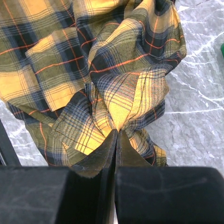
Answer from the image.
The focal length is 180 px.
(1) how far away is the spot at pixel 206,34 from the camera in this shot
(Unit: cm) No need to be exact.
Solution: ~36 cm.
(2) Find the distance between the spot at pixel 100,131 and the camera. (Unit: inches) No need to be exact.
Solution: ~7 in.
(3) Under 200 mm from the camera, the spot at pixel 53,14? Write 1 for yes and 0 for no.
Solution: 0
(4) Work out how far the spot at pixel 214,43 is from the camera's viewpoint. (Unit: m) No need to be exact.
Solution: ~0.36 m.
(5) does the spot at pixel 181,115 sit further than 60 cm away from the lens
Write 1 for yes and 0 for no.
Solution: 0
